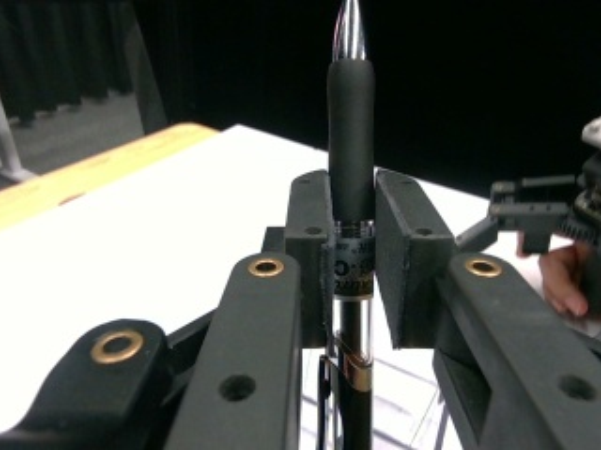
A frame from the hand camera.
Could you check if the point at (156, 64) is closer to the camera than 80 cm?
No.
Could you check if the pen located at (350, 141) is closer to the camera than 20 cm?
Yes.
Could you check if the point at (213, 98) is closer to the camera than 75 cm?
No.
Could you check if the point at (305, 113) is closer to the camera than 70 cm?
No.
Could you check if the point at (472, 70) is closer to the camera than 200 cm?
Yes.
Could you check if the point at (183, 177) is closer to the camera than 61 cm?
Yes.
